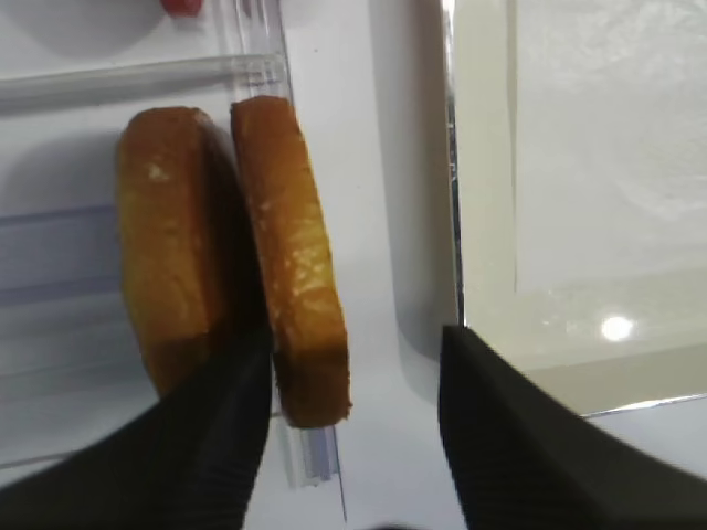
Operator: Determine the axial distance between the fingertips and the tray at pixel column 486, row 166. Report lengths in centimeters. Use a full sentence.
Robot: In the gripper's forward direction, the gap from the tips to the tray at pixel column 486, row 166 measures 11.2 cm.
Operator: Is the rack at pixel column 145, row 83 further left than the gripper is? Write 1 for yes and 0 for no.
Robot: 1
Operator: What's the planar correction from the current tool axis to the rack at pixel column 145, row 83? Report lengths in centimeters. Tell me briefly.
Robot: The gripper should go 7.6 cm left and 5.1 cm up.
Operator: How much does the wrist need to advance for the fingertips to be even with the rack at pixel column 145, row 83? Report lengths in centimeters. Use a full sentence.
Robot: The remaining forward travel before the fingers are even with the rack at pixel column 145, row 83 is 10.3 cm.
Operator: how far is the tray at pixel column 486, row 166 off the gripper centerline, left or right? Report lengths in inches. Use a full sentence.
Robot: The horizontal offset in the image from the tool tip to the tray at pixel column 486, row 166 is 2.1 in right.
